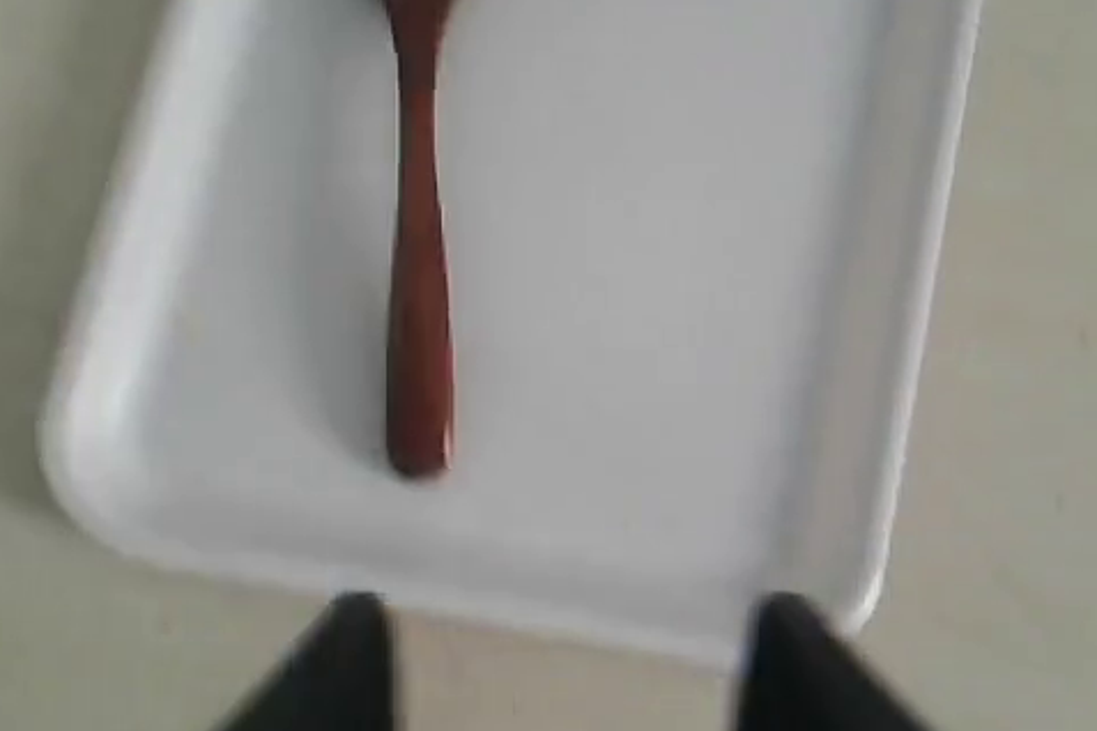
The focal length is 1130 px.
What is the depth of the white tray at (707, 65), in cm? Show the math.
Real span ≈ 20.2 cm
Opposite edges: (127, 141), (932, 278)
Span in pixels = sqrt((932 - 127)^2 + (278 - 141)^2) = 817 px
Depth = focal length * real span / span in pixels = 1130 * 20.2 / 817 = 27.9 cm
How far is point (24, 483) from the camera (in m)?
0.26
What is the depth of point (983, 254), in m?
0.31
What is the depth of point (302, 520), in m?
0.27
